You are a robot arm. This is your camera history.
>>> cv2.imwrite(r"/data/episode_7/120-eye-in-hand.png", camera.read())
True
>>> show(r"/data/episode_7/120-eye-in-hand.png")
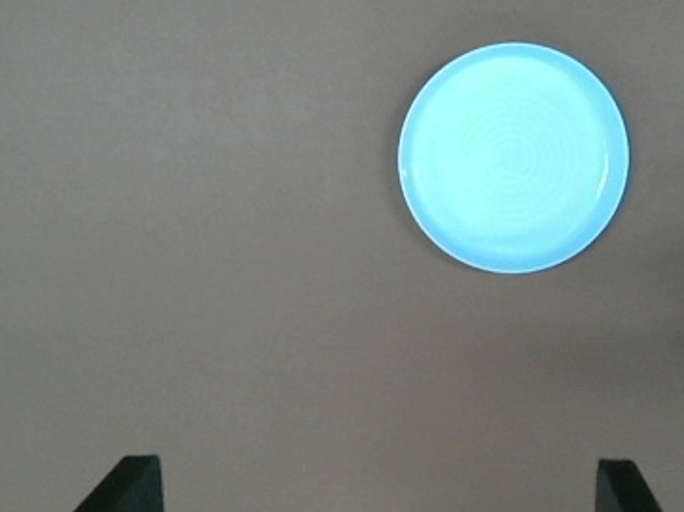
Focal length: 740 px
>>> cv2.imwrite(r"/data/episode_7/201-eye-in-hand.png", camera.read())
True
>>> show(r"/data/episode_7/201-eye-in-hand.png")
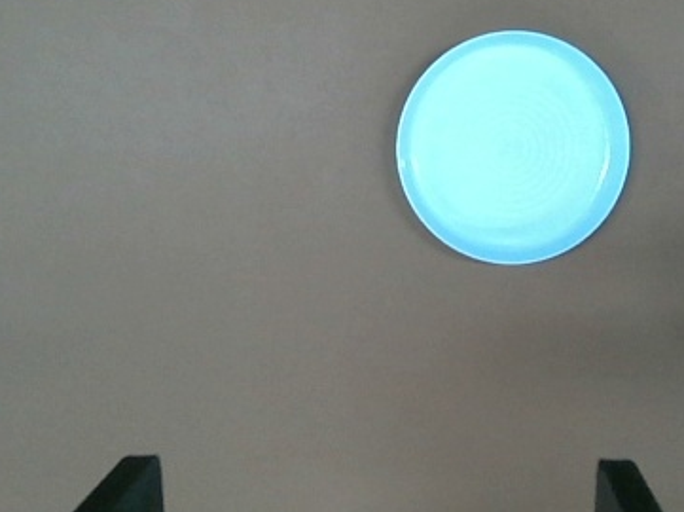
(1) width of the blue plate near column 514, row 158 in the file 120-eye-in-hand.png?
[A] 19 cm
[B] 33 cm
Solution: [A] 19 cm
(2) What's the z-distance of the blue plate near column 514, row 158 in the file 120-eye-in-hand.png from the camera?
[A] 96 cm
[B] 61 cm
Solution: [B] 61 cm
